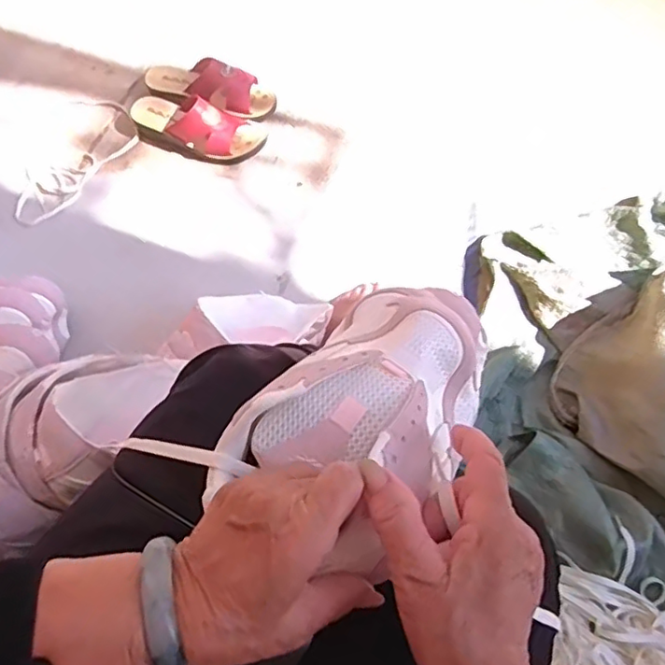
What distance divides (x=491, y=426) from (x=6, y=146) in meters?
0.904

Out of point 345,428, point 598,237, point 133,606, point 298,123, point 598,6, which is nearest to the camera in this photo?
point 133,606

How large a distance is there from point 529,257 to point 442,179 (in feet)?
0.660

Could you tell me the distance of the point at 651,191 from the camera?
95.9 cm

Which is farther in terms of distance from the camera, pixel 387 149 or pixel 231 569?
pixel 387 149

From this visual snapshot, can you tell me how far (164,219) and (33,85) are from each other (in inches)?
15.85

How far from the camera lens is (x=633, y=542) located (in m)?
0.687

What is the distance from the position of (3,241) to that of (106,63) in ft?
1.295

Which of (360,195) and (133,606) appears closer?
(133,606)

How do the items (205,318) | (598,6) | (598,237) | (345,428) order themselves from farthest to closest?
(598,6), (598,237), (205,318), (345,428)

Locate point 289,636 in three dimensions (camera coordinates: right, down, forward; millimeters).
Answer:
(-20, 138, 270)

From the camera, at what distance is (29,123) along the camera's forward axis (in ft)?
3.373

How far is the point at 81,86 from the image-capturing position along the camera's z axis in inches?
42.17

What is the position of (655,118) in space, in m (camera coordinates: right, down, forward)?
(0.570, -0.378, 1.051)

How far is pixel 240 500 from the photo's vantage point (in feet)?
0.924

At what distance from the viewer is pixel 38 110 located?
104.5cm

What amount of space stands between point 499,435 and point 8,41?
1115mm

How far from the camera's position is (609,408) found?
0.753 metres

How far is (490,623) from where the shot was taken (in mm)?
253

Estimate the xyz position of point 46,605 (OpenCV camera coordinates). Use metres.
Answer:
(-0.118, 0.112, 0.245)

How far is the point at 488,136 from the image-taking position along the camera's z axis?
3.348 feet

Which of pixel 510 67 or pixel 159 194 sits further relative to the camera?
pixel 510 67

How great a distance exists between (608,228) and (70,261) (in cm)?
83.8
